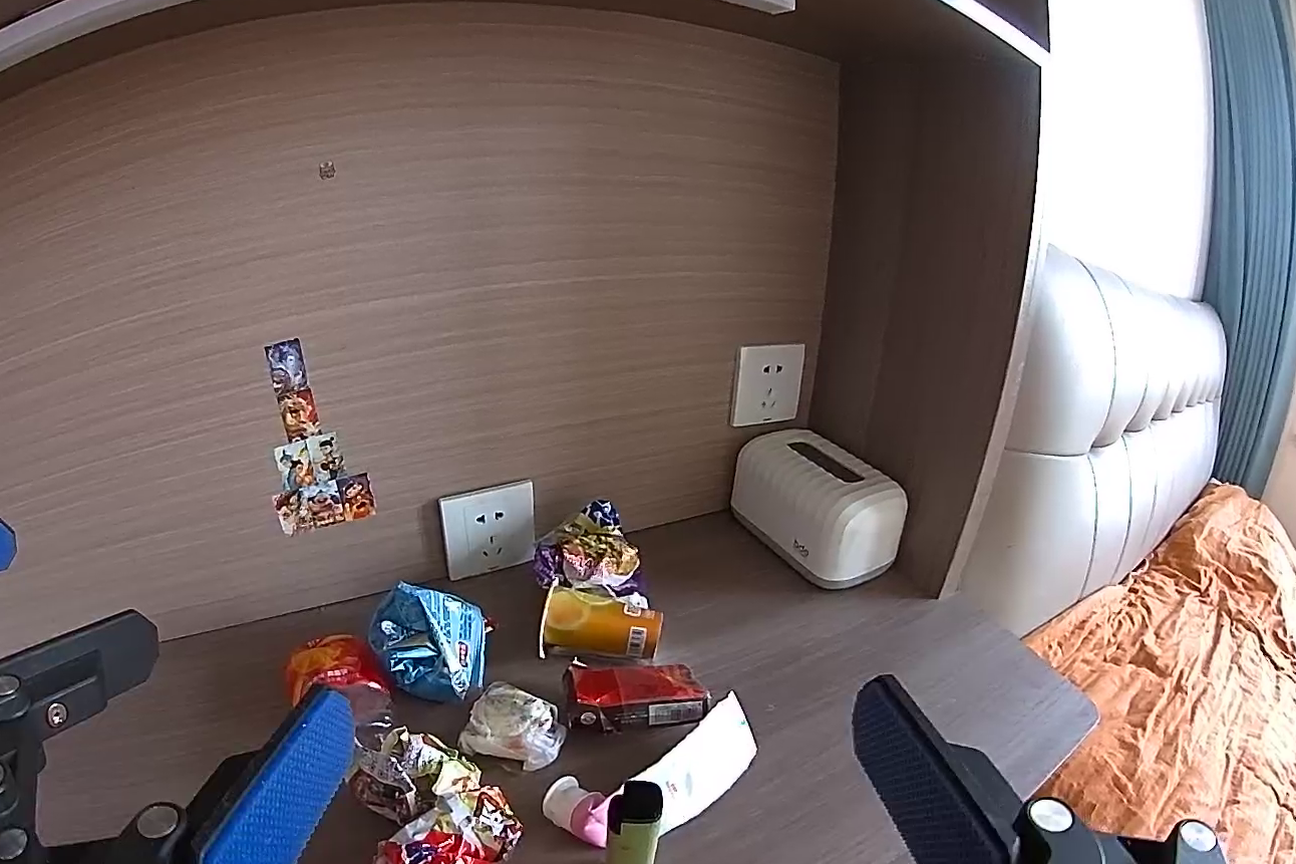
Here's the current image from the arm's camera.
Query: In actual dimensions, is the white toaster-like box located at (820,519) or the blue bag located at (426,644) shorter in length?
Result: the blue bag
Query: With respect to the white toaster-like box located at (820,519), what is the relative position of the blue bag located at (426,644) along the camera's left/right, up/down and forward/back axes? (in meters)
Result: left 0.316 m, down 0.086 m, back 0.120 m
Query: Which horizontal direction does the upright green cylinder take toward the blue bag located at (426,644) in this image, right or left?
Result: left
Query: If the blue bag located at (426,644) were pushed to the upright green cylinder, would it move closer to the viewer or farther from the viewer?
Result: closer
